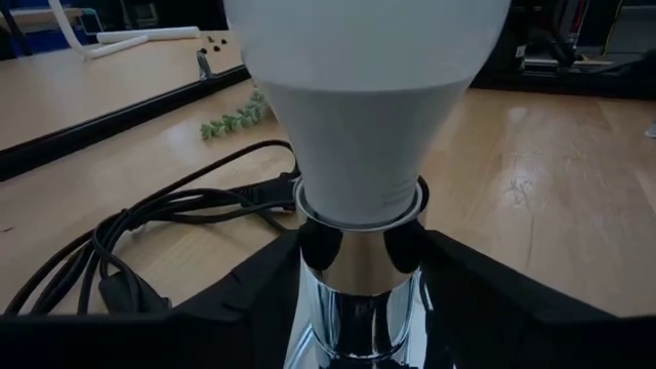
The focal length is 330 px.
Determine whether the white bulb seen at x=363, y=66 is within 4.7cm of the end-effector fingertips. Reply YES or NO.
NO
